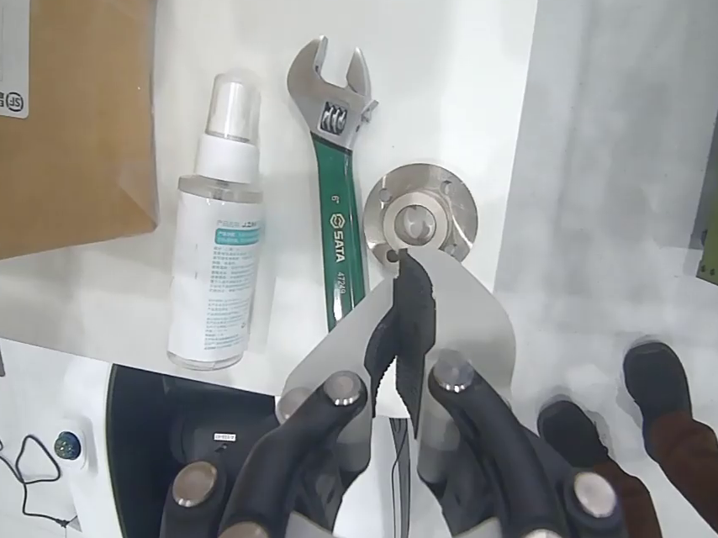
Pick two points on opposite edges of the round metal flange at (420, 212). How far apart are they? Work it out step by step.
True size ≈ 5.6 cm
Endpoints: (363, 217), (475, 209)
Size in pixels = √((475 − 363)² + (217 − 209)²) = 112 px
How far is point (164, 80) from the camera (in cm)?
20.8
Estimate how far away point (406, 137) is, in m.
0.194
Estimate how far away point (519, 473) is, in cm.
6.5
